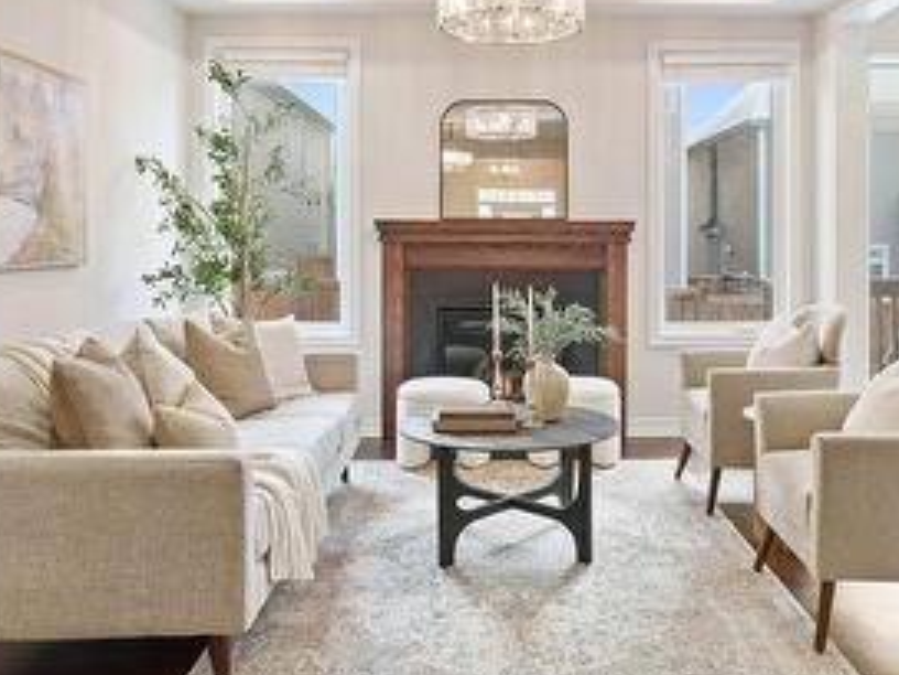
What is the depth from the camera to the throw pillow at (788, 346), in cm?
486.3
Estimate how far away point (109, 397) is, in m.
3.057
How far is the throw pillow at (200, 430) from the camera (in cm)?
319.6
